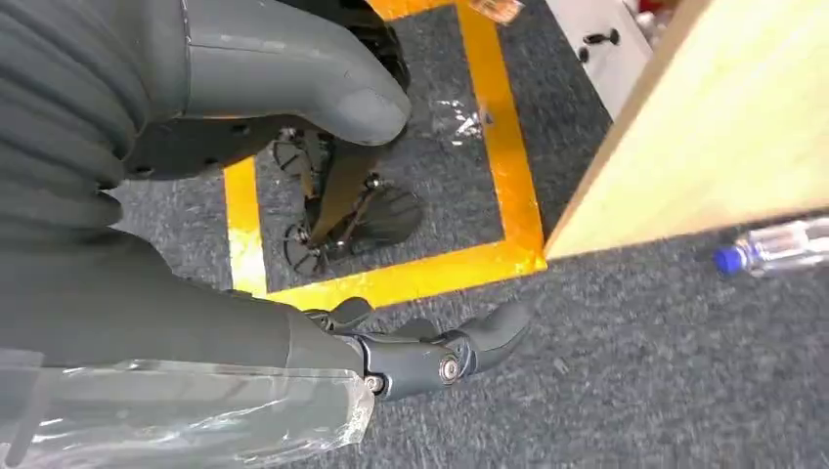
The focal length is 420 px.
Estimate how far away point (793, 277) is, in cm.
60.8
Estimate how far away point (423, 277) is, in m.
0.695
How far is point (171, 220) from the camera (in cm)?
79.6
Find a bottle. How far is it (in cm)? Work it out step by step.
Pixel: (772, 249)
Edge pixels: (768, 227), (777, 270)
Span in the image = √((777 - 768)² + (270 - 227)²) = 44 px
Actual span ≈ 6.2 cm
Distance from the camera = focal length · actual span / span in the image = 420 · 6.2 / 44 = 59.2 cm
